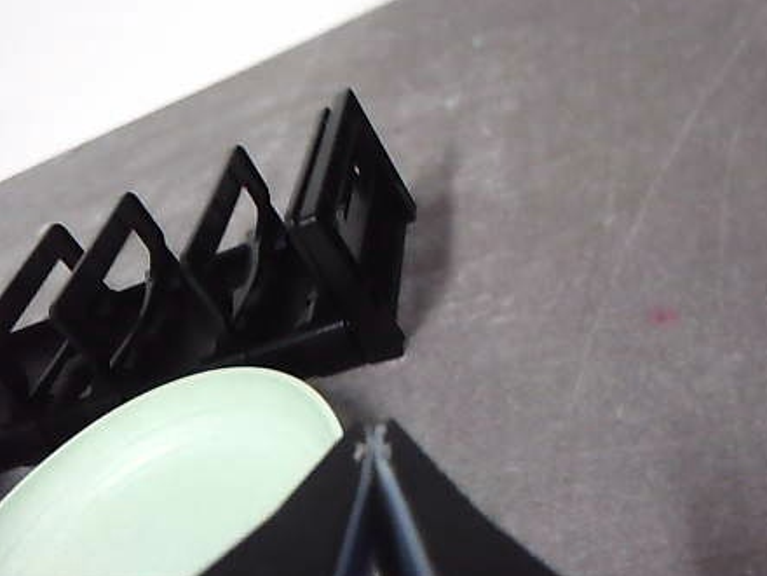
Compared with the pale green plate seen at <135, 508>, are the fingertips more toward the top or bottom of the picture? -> top
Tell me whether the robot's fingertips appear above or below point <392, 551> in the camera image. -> above
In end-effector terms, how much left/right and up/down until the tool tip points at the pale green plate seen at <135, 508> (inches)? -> 4.2 inches to the left, 5.8 inches down
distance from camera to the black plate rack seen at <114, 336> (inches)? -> 15.8 inches
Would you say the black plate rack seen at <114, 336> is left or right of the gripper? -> left
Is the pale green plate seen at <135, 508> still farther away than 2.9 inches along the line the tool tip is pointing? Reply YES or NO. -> YES
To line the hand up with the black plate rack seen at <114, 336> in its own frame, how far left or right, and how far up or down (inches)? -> 5.2 inches to the left, 3.8 inches down
